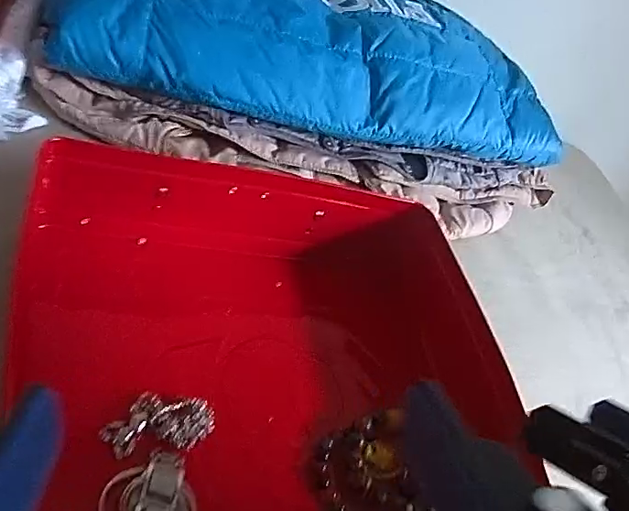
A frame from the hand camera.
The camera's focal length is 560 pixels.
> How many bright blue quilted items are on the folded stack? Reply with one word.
One
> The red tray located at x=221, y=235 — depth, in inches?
Somewhere near 13.8 inches.
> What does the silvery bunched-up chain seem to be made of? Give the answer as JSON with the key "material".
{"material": "metal"}
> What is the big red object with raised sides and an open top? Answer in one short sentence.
It is a red tray or box.
